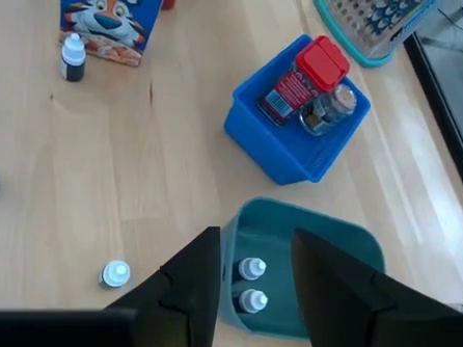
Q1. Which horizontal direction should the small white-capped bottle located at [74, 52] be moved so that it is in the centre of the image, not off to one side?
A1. right

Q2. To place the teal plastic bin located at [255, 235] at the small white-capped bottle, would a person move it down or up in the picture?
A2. up

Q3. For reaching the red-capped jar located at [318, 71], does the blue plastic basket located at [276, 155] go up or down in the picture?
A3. up

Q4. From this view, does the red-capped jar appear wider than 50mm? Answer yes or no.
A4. No.

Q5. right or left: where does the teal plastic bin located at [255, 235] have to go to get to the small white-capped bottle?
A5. left

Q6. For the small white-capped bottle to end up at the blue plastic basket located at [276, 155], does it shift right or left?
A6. right

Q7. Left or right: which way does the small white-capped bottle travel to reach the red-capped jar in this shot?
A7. right

